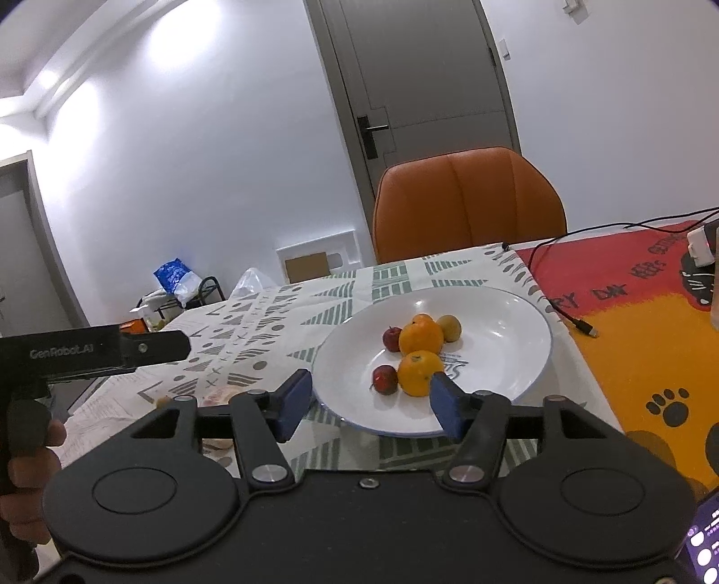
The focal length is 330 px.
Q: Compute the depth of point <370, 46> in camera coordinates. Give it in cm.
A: Approximately 136.0 cm.
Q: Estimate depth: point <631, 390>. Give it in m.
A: Approximately 0.203 m.
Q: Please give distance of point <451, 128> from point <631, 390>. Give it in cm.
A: Approximately 162.0 cm.
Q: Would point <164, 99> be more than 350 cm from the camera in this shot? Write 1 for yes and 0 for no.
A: 0
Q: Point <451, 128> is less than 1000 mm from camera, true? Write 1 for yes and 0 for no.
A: 0
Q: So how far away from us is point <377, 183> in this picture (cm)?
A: Approximately 166.9 cm.
